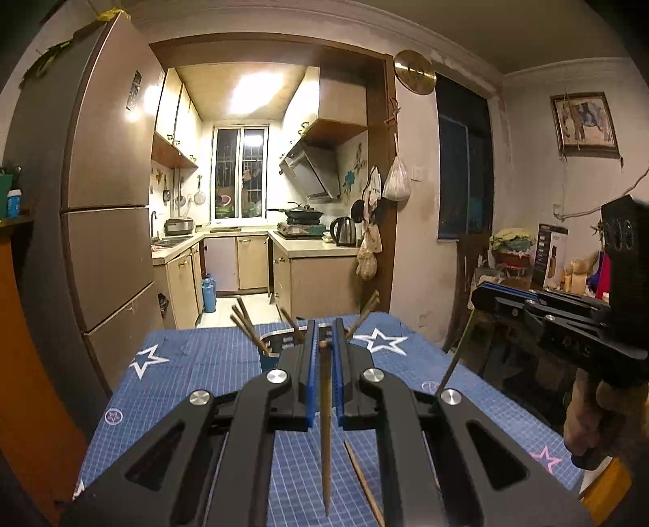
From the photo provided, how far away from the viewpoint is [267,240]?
9.376ft

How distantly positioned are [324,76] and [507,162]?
5.640ft

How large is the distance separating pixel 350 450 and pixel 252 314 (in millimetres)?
2302

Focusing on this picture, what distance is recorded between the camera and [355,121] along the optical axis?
4.881 feet

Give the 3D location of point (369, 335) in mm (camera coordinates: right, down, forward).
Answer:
(121, 184, 666)

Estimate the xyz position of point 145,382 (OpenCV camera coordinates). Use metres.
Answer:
(-0.389, 0.245, 0.391)

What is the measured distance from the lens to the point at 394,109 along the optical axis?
1.25m

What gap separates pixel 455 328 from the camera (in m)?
1.74

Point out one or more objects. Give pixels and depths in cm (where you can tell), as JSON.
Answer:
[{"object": "blue star tablecloth", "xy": [195, 365], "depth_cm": 48.6}, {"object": "utensil holder", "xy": [270, 357], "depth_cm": 33.2}, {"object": "wooden chopstick", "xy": [325, 426]}]

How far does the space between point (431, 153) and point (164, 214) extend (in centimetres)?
284.5

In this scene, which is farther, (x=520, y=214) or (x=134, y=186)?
(x=520, y=214)

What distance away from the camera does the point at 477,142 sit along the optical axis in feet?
5.39

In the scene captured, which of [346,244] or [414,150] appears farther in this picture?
[346,244]

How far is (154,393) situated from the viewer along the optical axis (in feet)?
1.20

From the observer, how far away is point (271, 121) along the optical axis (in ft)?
9.79

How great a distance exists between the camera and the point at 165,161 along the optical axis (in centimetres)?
216.8

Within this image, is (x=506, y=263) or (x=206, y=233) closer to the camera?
(x=506, y=263)

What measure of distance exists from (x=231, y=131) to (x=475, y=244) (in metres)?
3.26
